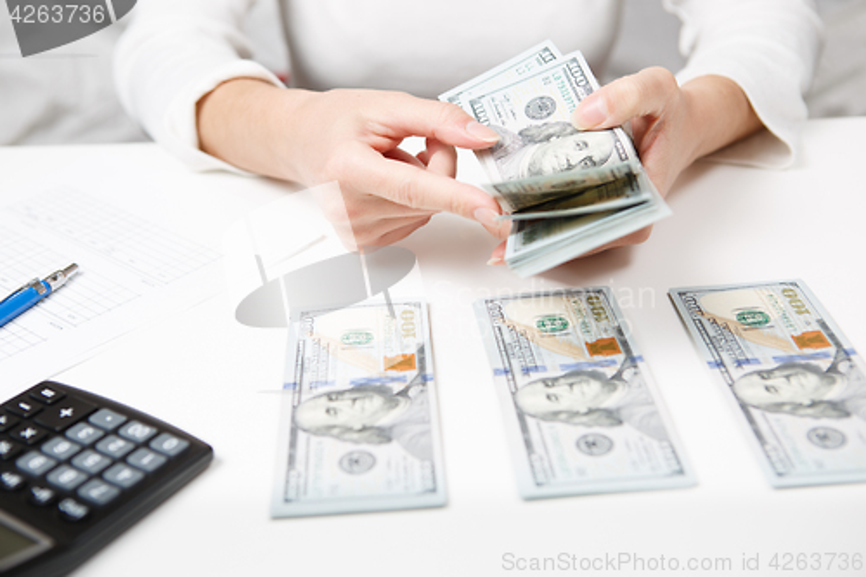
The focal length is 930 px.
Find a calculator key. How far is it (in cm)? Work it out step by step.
Pixel: (64, 414)
Opposite edges: (37, 423), (94, 406)
Size in pixels = √((94 - 37)² + (423 - 406)²) = 59 px
Physical size ≈ 2.4 cm
Depth = focal length × physical size / size in pixels = 930 × 2.4 / 59 = 37.8 cm
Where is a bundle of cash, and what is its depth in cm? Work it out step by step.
Pixel: (555, 162)
Opposite edges: (506, 63), (598, 246)
Size in pixels = √((598 - 506)² + (246 - 63)²) = 205 px
Physical size ≈ 9.8 cm
Depth = focal length × physical size / size in pixels = 930 × 9.8 / 205 = 44.5 cm
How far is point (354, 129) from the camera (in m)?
0.46
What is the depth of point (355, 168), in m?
0.44
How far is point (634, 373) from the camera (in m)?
0.40
